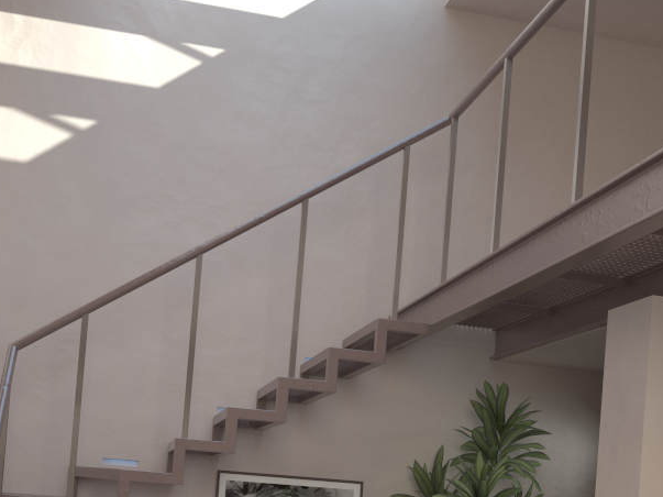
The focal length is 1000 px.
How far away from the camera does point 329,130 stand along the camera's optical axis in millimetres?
6547

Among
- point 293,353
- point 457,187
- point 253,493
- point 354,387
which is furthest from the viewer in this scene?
point 457,187

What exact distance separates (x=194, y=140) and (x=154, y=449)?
189 cm

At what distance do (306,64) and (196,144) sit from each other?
2.86 ft

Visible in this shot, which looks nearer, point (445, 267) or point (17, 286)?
point (445, 267)

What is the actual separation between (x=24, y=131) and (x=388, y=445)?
2.86m

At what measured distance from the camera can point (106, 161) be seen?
6220mm

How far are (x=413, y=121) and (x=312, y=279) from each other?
123 centimetres

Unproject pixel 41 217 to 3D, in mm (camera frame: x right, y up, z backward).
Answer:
(-1706, 168, -6072)

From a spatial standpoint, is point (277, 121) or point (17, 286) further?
point (277, 121)

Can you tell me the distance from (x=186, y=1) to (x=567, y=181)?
2663 mm

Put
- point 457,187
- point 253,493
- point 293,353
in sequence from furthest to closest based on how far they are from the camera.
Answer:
point 457,187
point 253,493
point 293,353

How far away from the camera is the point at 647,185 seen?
330 cm

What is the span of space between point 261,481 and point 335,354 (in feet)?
3.60

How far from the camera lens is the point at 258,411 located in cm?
515

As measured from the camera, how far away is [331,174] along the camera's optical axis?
6485mm

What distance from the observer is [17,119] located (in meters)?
6.17

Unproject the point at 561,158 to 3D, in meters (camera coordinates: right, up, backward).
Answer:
(1.52, 0.57, -6.83)

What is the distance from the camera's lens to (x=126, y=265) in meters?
6.11

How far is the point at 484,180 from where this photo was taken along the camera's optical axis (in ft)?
21.9

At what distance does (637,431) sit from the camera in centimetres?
411

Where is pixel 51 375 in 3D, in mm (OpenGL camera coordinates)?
(-1650, -742, -5876)

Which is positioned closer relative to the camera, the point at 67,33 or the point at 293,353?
the point at 293,353
